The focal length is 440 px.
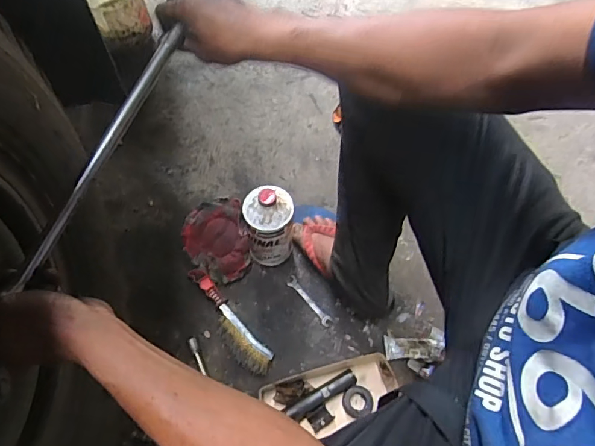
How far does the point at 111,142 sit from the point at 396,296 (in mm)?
598

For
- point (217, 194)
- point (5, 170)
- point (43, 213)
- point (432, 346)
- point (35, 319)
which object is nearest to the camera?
point (35, 319)

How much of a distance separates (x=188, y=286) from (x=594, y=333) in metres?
0.704

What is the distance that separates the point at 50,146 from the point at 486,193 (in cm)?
53.0

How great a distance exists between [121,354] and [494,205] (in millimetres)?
422

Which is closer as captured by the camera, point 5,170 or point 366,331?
point 5,170

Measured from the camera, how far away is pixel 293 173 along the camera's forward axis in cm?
97.6

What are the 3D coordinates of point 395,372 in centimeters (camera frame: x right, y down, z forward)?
(17.2, 26.6, 78.7)

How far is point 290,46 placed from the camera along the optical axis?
17.81 inches

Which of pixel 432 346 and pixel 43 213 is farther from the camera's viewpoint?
pixel 432 346

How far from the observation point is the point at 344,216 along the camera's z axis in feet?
2.306

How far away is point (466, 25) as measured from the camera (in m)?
0.381

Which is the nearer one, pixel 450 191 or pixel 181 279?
pixel 450 191

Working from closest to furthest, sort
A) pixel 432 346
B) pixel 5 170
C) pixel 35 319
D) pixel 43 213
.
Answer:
pixel 35 319 → pixel 5 170 → pixel 43 213 → pixel 432 346

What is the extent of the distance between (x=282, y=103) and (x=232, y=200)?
32.7cm

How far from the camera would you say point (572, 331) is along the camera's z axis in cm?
29.8

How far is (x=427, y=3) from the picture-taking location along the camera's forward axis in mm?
1245

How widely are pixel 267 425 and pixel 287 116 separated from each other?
87.3cm

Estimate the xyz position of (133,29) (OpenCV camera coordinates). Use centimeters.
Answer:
(-40.9, -48.2, 106.7)

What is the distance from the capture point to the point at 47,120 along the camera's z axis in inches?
20.58

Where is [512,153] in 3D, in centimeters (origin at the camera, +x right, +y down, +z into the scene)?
(24.0, -7.7, 50.8)

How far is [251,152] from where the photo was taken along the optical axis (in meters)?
1.008

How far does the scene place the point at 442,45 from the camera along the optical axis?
39.2 cm
